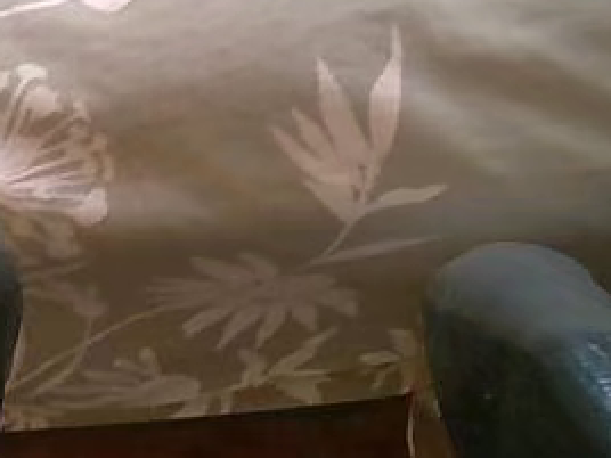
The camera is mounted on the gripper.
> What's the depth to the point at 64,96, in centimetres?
It's roughly 30.7 centimetres from the lens.
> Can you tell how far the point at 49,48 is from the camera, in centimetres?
That's 30.8 centimetres.
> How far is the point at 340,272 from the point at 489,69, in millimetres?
About 95 millimetres, straight-line.
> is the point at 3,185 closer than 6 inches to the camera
No
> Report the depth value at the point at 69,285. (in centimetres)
34.6 centimetres, roughly.
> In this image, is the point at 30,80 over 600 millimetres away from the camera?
No
